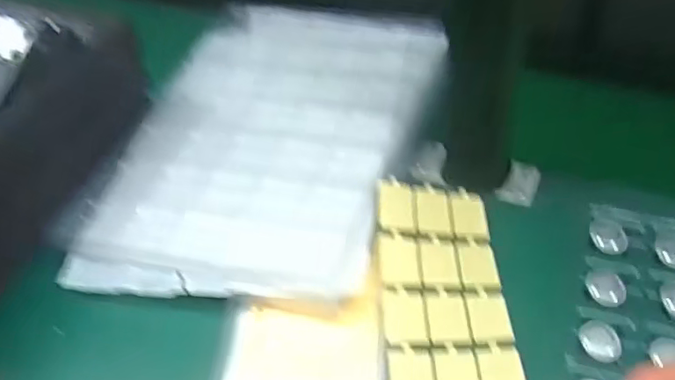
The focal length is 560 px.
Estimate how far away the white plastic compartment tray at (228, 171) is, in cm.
46.2
